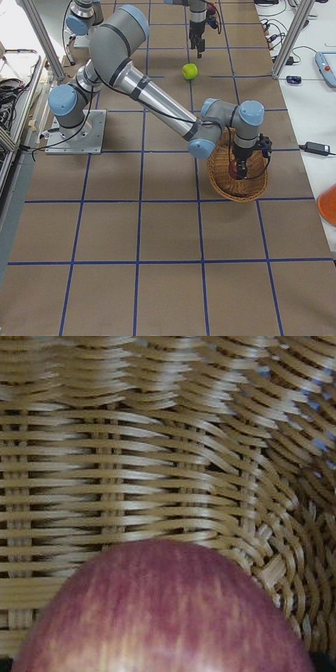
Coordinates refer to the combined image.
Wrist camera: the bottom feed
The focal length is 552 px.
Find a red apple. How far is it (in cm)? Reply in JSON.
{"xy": [165, 654], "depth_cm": 11.3}
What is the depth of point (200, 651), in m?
0.12
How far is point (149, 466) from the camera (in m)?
0.20
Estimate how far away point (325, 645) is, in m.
0.22
